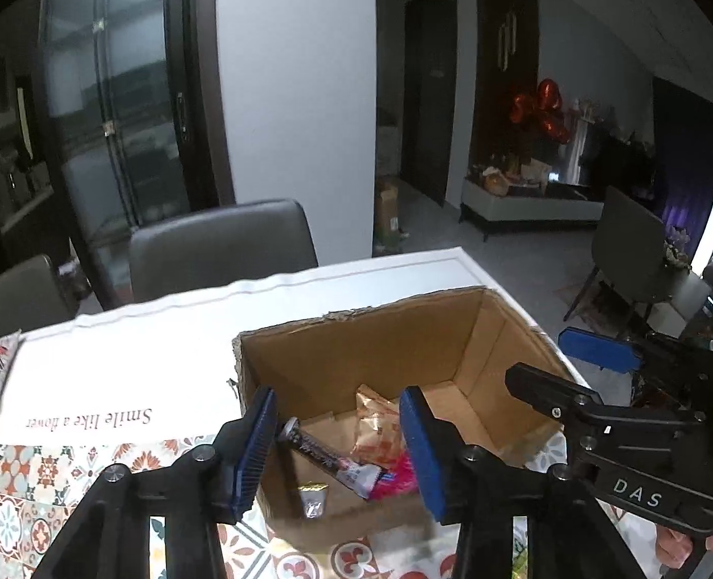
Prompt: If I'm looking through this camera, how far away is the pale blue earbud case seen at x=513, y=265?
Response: I don't see a pale blue earbud case.

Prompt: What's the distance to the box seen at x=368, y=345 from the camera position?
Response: 27.2 cm

